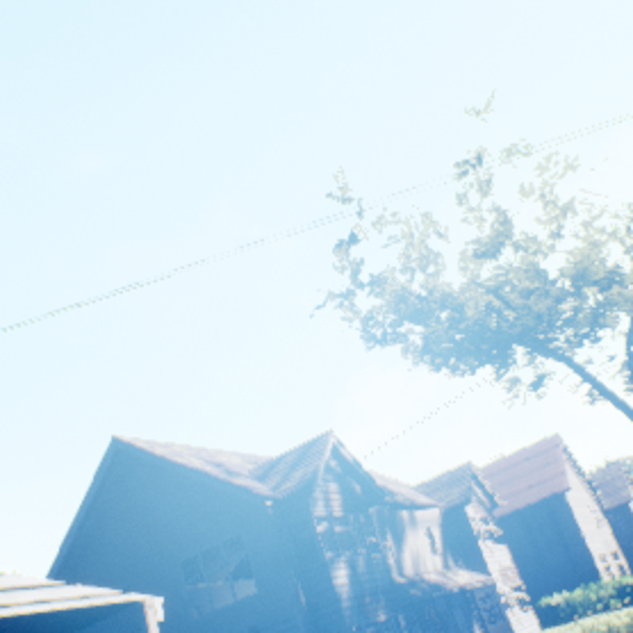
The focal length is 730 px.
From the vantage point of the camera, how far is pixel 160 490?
25699 millimetres

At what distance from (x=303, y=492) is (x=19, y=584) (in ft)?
42.0

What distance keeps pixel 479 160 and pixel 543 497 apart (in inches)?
1107

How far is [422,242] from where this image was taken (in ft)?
104

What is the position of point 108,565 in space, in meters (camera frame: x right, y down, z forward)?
(-7.36, 8.97, 26.09)

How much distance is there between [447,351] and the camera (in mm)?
27821

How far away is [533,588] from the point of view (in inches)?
1777

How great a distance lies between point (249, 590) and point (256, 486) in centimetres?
1511

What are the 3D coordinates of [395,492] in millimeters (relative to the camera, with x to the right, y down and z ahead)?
(3882, 8622, 34889)

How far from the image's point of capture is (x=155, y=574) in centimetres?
2492

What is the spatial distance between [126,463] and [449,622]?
1517 centimetres

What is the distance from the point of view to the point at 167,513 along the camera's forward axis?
25297mm

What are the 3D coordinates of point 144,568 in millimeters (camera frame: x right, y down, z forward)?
(-5874, 8772, 25238)

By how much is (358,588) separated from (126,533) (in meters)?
8.65

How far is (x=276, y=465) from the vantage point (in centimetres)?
2591

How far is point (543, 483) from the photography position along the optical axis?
47.2 metres

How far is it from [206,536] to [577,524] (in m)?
29.1

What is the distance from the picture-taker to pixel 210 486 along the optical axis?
2465 cm
